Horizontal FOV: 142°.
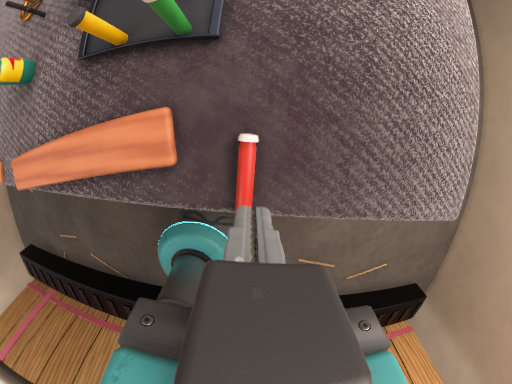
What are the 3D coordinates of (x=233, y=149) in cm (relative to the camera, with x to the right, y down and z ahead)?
(-3.0, -5.6, 26.6)

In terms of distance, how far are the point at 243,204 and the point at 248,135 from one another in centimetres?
8.9

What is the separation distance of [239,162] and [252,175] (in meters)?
0.023

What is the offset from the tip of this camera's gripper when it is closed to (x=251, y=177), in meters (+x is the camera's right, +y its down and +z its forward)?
(-0.003, -0.038, 0.091)

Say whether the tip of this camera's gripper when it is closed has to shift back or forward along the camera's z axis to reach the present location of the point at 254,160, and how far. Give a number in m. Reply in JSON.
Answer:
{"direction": "forward", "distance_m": 0.087}

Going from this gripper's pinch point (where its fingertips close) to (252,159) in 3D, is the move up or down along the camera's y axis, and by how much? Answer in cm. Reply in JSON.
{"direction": "up", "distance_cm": 5.9}

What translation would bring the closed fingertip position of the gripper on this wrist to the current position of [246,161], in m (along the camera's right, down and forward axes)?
(-0.009, -0.056, 0.081)

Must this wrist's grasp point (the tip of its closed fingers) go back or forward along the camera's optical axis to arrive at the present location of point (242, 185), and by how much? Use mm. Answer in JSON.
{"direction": "forward", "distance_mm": 92}

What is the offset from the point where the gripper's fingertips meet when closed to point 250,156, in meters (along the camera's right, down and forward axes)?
(-0.004, -0.062, 0.080)

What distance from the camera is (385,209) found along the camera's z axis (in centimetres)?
30.1

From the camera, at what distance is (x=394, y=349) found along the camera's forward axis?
1.069 m

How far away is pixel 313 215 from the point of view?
0.990 ft

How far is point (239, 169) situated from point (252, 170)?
16mm

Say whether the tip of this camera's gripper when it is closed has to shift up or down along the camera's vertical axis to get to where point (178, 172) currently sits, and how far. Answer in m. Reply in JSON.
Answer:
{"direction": "up", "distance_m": 0.047}

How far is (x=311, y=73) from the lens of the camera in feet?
0.768

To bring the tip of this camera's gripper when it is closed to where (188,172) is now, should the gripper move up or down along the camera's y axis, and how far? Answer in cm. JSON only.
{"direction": "up", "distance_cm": 4.6}

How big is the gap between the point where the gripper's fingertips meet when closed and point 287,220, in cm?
103.0

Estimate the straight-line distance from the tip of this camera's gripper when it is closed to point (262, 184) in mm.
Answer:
120

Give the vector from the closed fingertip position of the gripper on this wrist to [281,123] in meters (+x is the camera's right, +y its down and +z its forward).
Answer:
(0.036, -0.108, 0.089)

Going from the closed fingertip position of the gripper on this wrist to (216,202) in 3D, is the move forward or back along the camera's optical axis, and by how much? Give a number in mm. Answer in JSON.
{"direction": "forward", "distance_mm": 123}
